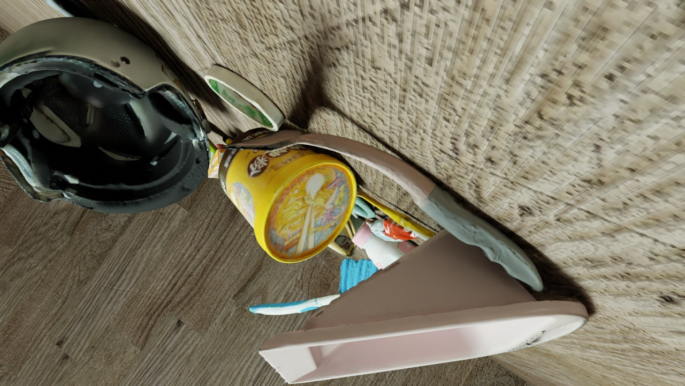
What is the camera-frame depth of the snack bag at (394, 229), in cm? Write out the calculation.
Opposite edges: (366, 221), (416, 237)
Physical size parallel to the image plane ≈ 6.6 cm
Apparent size = √((416 − 366)² + (237 − 221)²) = 52 px
Focal length ≈ 490 px
Depth = focal length × physical size ÷ apparent size = 490 × 6.6 ÷ 52 = 62.2 cm
